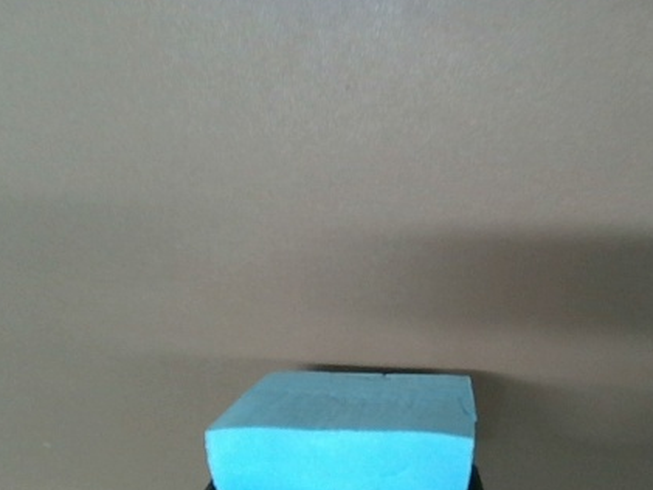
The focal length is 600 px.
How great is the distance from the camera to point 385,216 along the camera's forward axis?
0.197 m

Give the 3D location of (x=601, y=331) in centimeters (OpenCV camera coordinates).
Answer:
(8.8, 2.8, 18.3)

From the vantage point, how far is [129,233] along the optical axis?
0.732 feet

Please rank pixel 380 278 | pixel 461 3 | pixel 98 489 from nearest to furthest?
pixel 461 3 < pixel 380 278 < pixel 98 489

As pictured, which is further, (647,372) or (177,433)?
(177,433)

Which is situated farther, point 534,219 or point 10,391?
point 10,391

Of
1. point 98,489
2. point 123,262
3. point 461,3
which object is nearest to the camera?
point 461,3

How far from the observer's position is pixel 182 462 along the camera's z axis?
0.234 meters

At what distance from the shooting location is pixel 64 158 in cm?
22.5

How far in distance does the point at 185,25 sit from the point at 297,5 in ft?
0.126

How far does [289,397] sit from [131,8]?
0.139 metres

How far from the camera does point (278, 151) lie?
0.203m

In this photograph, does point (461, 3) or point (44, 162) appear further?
point (44, 162)

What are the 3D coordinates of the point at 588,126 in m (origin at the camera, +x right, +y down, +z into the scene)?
(0.079, -0.036, 0.175)

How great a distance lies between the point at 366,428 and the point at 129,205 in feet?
0.428

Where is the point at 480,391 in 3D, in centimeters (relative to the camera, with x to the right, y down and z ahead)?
(5.2, 5.0, 19.7)

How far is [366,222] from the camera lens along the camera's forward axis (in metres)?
0.199

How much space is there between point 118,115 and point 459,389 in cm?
14.7

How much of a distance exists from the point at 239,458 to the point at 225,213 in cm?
9.7

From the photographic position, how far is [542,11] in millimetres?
174

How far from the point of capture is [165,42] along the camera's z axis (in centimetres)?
20.8

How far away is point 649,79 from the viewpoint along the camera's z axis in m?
0.169

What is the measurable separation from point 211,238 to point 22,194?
0.075 metres
